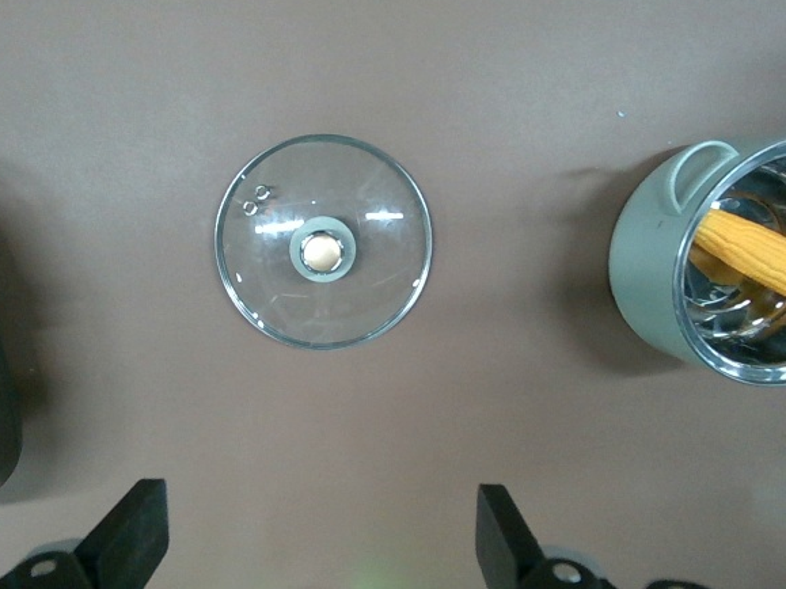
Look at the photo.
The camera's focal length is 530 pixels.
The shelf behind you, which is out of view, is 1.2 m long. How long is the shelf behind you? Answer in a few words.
1.2 m
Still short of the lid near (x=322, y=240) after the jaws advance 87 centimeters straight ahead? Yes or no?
No.
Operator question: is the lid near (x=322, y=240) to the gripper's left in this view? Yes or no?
Yes.
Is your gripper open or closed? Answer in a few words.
Open
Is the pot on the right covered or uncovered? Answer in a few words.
Uncovered
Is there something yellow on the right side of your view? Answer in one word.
Yes
